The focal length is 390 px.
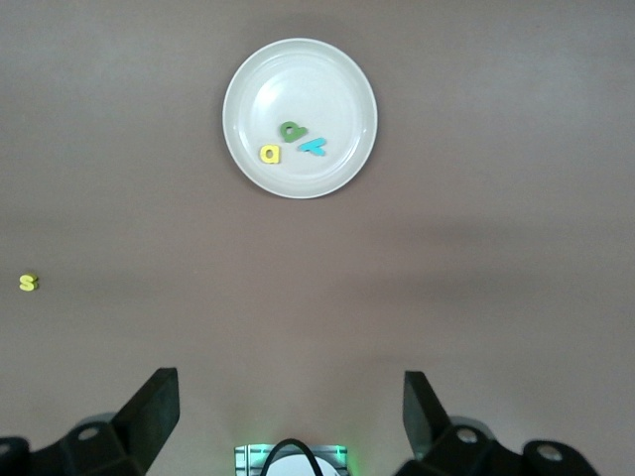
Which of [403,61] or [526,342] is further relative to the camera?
[526,342]

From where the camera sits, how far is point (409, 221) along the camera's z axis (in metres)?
0.56

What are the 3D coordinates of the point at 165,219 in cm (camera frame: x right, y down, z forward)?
(-22.1, -2.8, 54.7)

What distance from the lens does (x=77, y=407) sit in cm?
62.9

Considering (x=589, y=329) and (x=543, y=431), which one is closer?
(x=589, y=329)

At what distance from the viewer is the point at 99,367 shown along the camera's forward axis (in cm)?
61.0

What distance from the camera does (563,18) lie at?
19.37 inches

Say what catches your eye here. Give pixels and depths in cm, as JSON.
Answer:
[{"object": "beige plate", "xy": [317, 83], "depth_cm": 49.8}]

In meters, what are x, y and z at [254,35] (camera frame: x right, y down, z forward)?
(-0.083, -0.260, 0.485)

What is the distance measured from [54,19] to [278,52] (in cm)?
28.0

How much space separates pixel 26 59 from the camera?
483mm

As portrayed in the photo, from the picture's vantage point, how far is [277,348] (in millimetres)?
610

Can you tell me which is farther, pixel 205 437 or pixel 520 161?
pixel 205 437

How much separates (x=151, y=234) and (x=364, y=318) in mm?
343

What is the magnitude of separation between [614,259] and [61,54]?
2.733ft

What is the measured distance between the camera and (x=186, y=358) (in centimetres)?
61.0

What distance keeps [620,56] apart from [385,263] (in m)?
0.42

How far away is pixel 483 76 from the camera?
50.8cm
